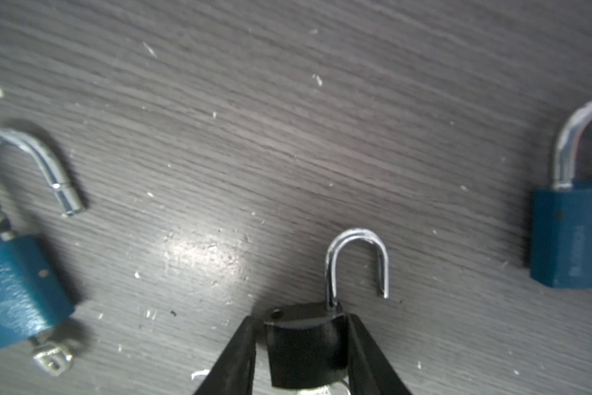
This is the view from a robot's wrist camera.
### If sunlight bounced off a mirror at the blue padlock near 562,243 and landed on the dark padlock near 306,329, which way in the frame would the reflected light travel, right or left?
Left

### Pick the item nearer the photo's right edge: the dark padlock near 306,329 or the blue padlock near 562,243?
The blue padlock

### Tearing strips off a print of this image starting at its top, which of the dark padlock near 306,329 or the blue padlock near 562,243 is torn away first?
The blue padlock

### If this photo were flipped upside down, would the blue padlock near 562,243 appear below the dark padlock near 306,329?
Yes

